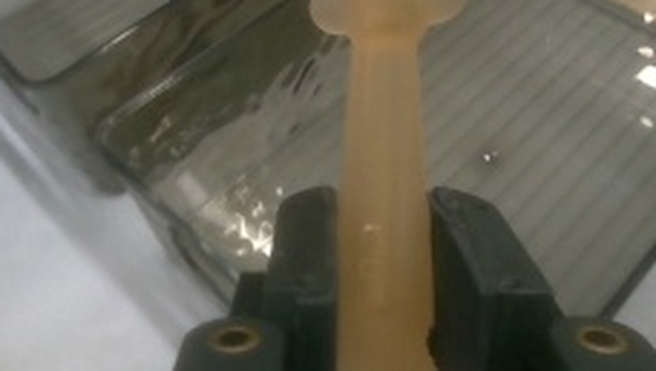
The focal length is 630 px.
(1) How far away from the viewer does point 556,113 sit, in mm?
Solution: Looks like 291 mm.
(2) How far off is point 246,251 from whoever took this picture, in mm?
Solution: Somewhere near 261 mm.
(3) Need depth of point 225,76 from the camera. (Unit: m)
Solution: Roughly 0.231 m.
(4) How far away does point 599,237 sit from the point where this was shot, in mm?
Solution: Roughly 255 mm.
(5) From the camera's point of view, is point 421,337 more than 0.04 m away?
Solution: Yes.
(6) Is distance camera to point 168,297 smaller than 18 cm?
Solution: No.
